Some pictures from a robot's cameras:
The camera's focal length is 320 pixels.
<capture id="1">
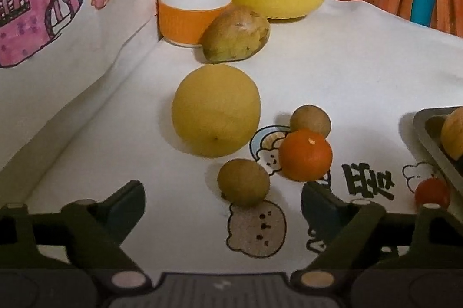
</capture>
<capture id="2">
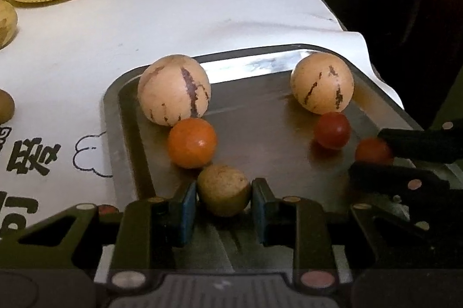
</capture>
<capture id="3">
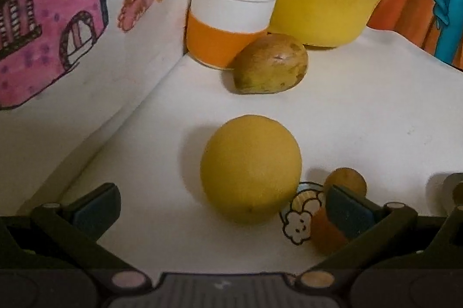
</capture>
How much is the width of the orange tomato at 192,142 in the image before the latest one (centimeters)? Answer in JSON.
{"value_cm": 2.9}
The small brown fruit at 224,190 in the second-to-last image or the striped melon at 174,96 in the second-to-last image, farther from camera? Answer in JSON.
{"value": "striped melon"}
